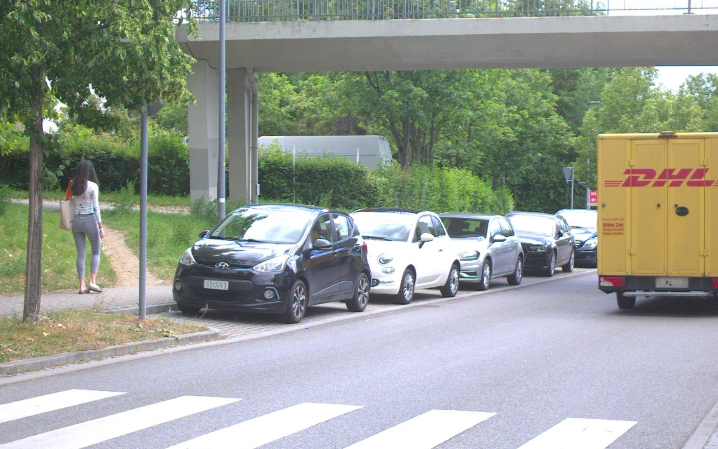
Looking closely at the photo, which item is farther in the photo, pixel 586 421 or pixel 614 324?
pixel 614 324

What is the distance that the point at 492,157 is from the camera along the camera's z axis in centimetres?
5598

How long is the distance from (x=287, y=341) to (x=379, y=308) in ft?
15.6

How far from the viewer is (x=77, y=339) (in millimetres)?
13627

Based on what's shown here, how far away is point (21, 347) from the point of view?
12.7 m

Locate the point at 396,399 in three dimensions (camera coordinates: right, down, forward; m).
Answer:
(0.29, 1.34, 10.92)

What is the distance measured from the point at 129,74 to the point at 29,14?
116 cm

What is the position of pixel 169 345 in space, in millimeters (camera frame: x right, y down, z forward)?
(-1934, 1222, 14406)

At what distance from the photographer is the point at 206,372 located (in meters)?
12.7

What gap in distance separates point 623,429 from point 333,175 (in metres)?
30.0

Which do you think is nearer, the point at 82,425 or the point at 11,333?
the point at 82,425

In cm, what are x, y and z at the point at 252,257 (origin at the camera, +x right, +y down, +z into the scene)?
(-136, 42, 1805)

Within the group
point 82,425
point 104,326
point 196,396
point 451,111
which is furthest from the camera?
point 451,111

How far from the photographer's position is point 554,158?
62.7m

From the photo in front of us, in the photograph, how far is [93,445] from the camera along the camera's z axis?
8752 mm

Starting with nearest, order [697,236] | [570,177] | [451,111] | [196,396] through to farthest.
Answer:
1. [196,396]
2. [697,236]
3. [451,111]
4. [570,177]

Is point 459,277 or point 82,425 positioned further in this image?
point 459,277

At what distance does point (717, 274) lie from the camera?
20233 mm

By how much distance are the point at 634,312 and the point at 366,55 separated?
36.7ft

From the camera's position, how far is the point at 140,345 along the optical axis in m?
14.0

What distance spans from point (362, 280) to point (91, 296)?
3714 millimetres

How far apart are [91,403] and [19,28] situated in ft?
14.2

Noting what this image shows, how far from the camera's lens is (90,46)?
47.0 feet
